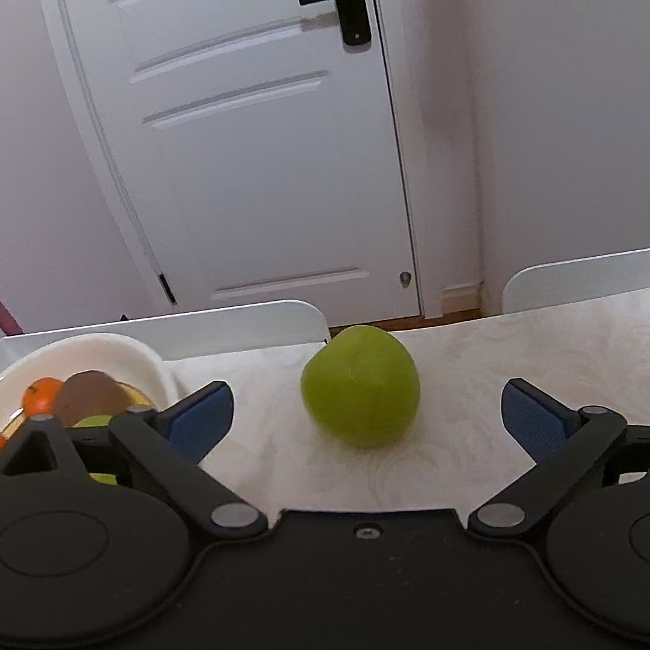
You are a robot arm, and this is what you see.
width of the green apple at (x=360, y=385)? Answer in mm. around 52 mm
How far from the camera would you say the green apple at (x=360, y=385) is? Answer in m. around 0.182 m
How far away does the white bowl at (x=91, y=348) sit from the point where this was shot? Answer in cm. around 23.9 cm
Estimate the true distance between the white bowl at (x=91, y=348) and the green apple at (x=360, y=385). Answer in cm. around 17.7 cm
